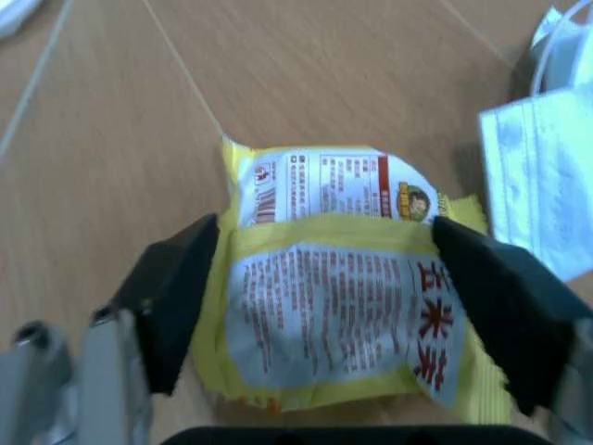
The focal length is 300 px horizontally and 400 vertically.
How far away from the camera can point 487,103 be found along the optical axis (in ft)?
0.553

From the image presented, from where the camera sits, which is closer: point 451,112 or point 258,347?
point 258,347

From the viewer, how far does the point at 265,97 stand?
18.1 centimetres

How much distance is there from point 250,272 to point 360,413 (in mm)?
66

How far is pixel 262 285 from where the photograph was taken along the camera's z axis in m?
0.127

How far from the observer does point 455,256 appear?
11.2cm

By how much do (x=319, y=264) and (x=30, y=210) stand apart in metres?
0.169

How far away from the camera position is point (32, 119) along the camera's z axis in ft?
0.622

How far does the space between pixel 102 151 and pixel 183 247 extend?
0.387 ft

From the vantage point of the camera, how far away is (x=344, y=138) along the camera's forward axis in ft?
0.554

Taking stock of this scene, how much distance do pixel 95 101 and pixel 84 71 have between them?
23 mm

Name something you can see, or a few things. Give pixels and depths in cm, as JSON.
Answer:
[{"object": "yellow wrapper", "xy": [344, 315], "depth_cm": 12.4}, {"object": "white mask", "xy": [546, 175], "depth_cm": 13.0}]

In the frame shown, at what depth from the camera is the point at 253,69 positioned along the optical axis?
0.187m

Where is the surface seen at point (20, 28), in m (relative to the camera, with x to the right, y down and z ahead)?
(-0.195, -0.104, 0.213)

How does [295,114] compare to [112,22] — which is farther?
[112,22]

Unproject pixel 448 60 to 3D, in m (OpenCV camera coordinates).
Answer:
(0.091, -0.073, 0.178)

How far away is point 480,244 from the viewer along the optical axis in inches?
3.93

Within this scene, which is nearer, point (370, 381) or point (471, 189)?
point (370, 381)
